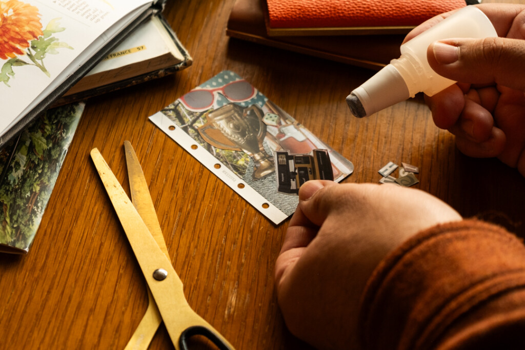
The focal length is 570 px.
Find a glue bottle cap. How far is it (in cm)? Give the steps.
Location: (378, 92)
Endpoints: (350, 109), (402, 78)
Size in the image = sqrt((402 - 350)^2 + (109 - 78)^2) = 61 px
Real size ≈ 3.8 cm
Distance = focal length * real size / size in the image = 570 * 3.8 / 61 = 35.5 cm
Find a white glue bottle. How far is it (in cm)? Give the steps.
Location: (417, 64)
Endpoints: (352, 114), (484, 14)
Size in the image = sqrt((484 - 352)^2 + (114 - 14)^2) = 166 px
Real size ≈ 10.5 cm
Distance = focal length * real size / size in the image = 570 * 10.5 / 166 = 36.1 cm
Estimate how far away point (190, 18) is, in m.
0.477
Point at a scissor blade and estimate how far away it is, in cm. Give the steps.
Location: (136, 229)
Endpoints: (92, 149), (184, 302)
Size in the image = sqrt((184 - 92)^2 + (302 - 149)^2) = 179 px
Real size ≈ 11.1 cm
Distance = focal length * real size / size in the image = 570 * 11.1 / 179 = 35.3 cm
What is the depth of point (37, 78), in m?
0.370
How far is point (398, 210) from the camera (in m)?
0.286
